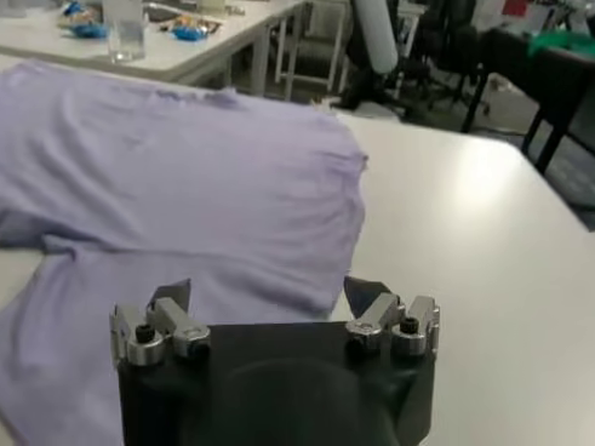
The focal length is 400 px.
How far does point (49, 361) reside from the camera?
204 millimetres

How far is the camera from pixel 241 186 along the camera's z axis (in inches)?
15.40

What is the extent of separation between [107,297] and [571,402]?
29.0cm

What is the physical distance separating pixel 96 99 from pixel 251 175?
0.277 m

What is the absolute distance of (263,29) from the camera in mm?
1468

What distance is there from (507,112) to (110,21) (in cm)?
406.7

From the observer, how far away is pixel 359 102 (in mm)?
2494

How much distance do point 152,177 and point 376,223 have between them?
22.0cm

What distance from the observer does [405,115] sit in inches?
136.42

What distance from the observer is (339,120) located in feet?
1.936

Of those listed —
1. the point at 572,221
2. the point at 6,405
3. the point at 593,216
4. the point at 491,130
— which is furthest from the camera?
the point at 491,130

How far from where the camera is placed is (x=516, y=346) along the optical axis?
0.272 m

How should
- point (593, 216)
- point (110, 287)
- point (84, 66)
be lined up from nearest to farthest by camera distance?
1. point (110, 287)
2. point (84, 66)
3. point (593, 216)

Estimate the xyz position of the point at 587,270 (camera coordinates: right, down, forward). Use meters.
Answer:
(0.253, 0.042, 0.358)

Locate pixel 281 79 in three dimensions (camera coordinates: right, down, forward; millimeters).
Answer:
(-151, -1331, 3681)

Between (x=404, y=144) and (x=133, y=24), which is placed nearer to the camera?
(x=404, y=144)

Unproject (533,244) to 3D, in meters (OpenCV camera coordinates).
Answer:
(0.222, 0.020, 0.383)

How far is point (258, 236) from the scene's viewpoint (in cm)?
32.7

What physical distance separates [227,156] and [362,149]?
182 millimetres

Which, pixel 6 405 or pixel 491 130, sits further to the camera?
pixel 491 130

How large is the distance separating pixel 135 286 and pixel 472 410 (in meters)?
0.219

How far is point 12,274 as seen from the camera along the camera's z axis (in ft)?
0.845

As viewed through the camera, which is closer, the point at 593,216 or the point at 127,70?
the point at 127,70
